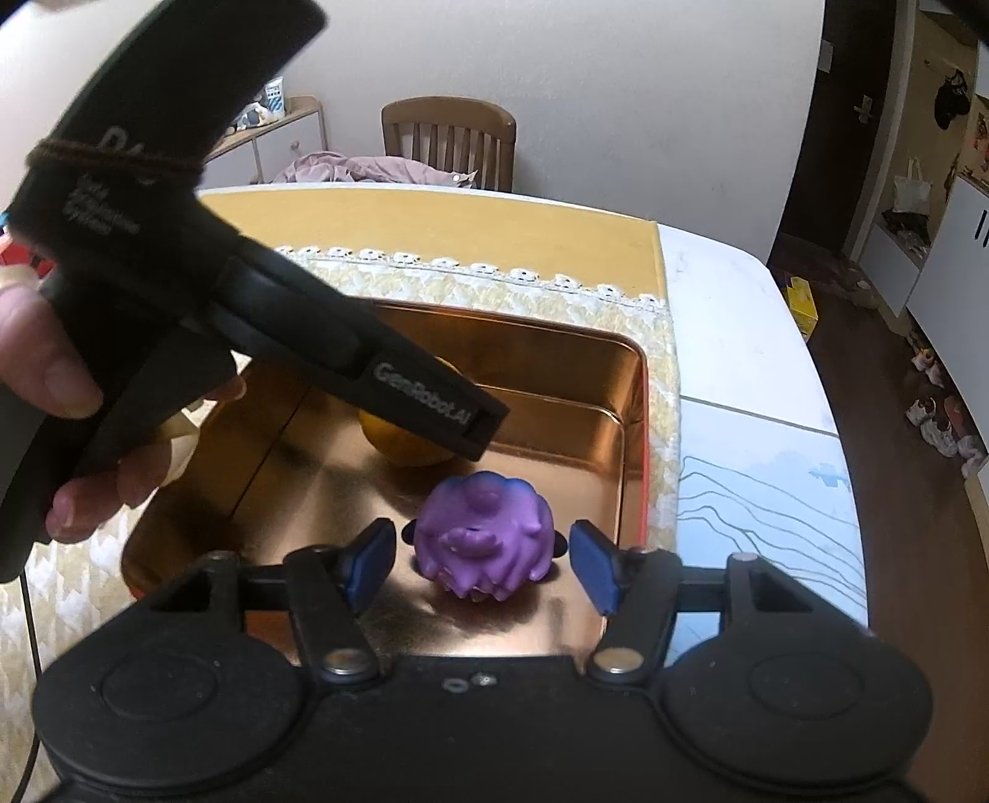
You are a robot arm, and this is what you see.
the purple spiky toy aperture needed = 46 mm
